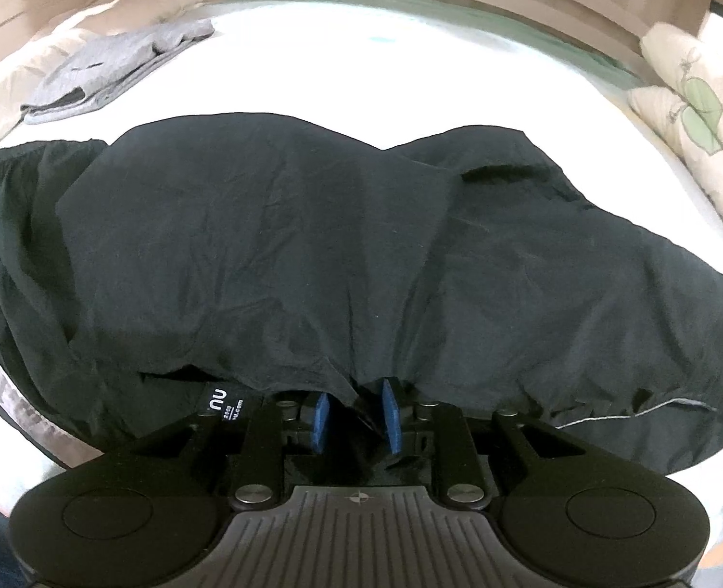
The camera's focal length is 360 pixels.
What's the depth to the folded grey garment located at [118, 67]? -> 34.3 centimeters or so.
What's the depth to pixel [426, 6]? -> 80.7 centimeters or so.
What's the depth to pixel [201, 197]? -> 16.3 centimeters or so.
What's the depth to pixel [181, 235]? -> 15.7 centimeters or so.
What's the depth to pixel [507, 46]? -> 67.0 centimeters or so.
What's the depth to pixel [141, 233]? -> 15.4 centimeters or so.
